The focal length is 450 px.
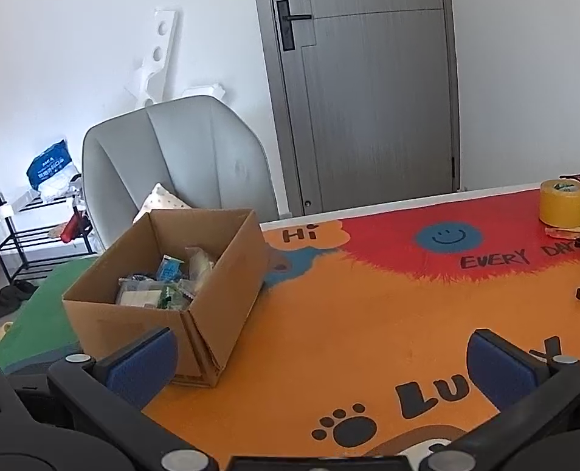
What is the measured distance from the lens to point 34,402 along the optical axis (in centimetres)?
7.8

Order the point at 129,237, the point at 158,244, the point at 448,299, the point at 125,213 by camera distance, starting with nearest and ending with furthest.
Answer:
the point at 448,299, the point at 129,237, the point at 158,244, the point at 125,213

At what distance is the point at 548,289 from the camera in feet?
1.45

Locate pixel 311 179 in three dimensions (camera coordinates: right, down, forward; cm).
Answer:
(9.9, -25.7, 208.4)

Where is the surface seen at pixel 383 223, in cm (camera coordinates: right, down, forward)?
(13.4, -1.7, 64.5)

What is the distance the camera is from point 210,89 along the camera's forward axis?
1.86 meters

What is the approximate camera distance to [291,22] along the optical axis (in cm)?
176.3

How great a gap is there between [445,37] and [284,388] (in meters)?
1.85

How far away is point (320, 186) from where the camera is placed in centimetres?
210.4

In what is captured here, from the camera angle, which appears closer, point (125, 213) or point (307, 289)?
point (307, 289)

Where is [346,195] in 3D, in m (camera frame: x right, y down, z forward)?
(0.264, -0.189, 2.131)

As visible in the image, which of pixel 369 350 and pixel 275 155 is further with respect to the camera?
pixel 275 155

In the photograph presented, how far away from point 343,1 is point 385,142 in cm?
66.5

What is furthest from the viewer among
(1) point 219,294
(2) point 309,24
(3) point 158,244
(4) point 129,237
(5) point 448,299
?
(2) point 309,24

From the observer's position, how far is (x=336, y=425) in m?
0.35

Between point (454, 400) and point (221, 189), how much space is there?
0.85 metres

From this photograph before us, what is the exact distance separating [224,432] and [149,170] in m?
0.79

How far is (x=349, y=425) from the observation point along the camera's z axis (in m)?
0.34

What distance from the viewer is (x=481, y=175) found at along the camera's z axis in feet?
5.85

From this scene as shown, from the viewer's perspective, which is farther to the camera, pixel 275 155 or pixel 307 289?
pixel 275 155

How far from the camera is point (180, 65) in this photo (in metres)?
1.83

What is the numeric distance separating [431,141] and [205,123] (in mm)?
1286

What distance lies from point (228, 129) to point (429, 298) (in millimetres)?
736
